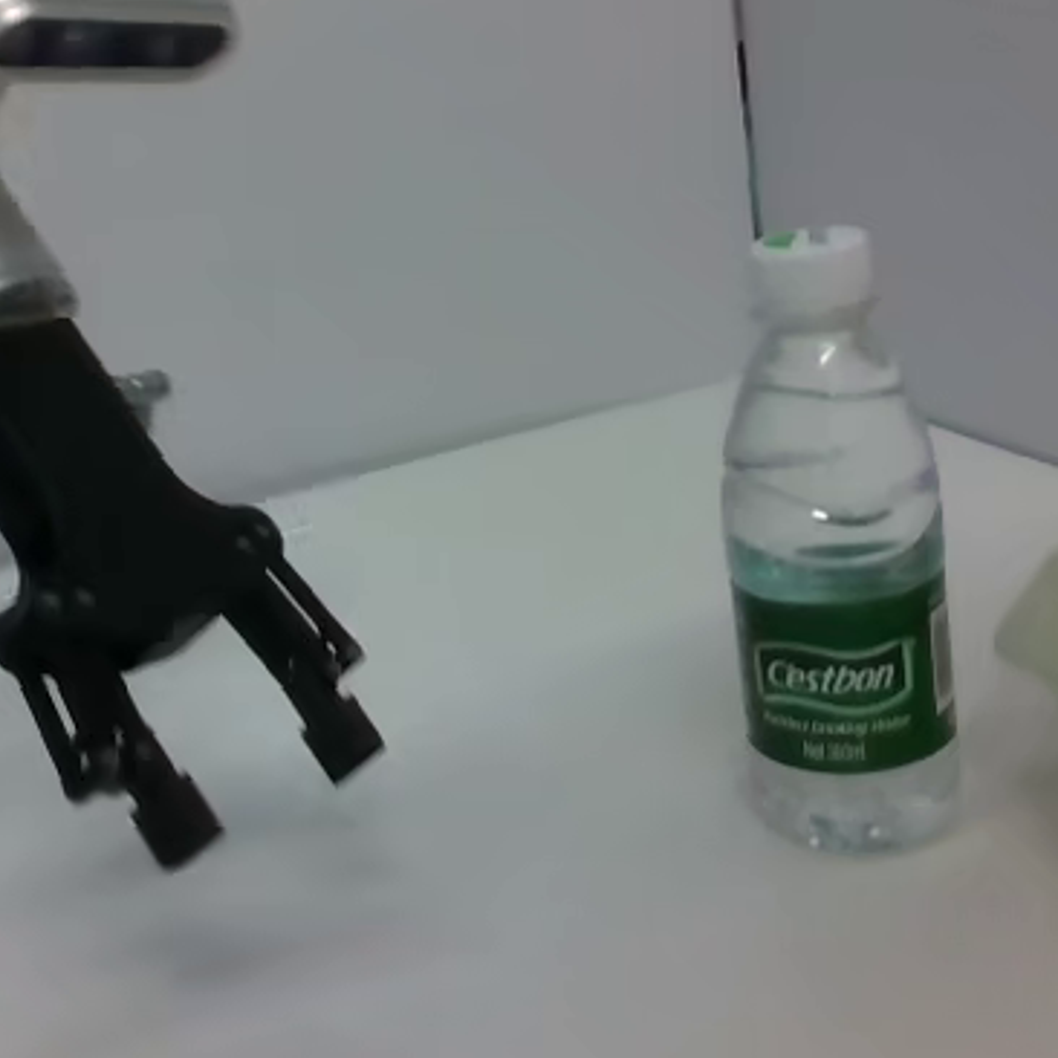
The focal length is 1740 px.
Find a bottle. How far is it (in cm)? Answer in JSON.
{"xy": [831, 466], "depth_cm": 47.4}
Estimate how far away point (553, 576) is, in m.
0.76
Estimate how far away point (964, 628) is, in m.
0.64
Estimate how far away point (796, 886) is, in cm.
50.3
